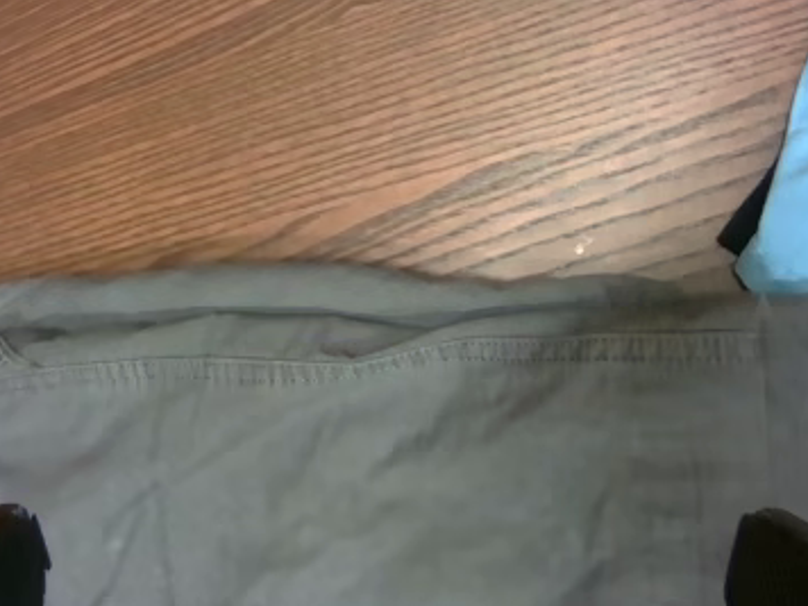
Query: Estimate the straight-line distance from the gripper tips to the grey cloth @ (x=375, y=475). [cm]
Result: 23.6
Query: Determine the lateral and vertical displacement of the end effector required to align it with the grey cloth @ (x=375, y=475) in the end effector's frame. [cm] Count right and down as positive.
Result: -0.6, 14.3
